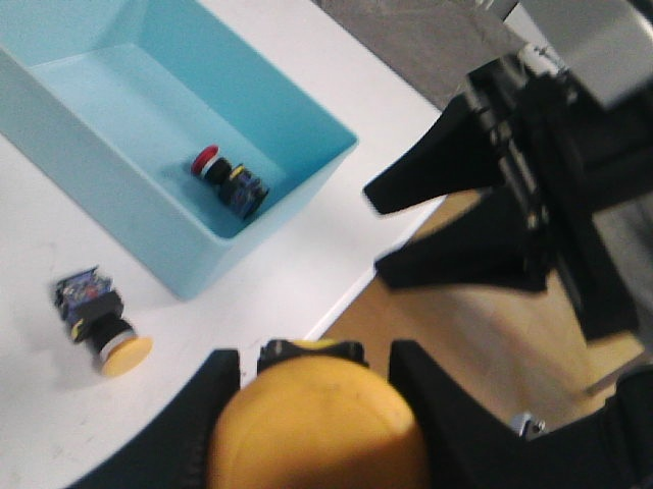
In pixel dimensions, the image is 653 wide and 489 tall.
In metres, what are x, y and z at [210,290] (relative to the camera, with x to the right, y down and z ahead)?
(-0.104, 0.061, 0.447)

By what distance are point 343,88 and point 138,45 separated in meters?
0.308

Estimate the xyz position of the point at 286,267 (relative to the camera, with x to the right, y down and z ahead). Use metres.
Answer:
(-0.041, 0.046, 0.506)

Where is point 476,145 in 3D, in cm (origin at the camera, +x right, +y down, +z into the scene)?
(7.4, -3.8, 24.7)

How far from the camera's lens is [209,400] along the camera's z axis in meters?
0.084

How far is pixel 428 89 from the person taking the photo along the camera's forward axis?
92.1 cm

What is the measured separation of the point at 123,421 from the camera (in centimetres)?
35.1

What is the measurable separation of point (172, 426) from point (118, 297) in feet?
1.069

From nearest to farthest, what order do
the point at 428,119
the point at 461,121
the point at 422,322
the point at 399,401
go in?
1. the point at 399,401
2. the point at 461,121
3. the point at 428,119
4. the point at 422,322

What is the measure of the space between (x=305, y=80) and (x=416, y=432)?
707 mm

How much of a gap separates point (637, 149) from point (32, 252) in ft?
1.335

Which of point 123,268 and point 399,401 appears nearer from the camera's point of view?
point 399,401

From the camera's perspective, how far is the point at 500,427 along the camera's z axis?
0.076 m

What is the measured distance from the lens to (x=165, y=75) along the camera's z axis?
23.62 inches

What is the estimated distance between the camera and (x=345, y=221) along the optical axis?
1.939ft

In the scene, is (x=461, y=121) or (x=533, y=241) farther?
(x=461, y=121)

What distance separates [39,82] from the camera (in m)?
0.372

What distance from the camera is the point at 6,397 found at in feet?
1.073

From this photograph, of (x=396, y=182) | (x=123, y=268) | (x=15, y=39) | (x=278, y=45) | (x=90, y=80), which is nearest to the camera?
(x=396, y=182)

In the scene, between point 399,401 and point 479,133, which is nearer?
point 399,401

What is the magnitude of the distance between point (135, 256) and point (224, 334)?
0.102 metres

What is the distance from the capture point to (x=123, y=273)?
0.420 meters

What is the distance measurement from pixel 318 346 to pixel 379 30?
966mm
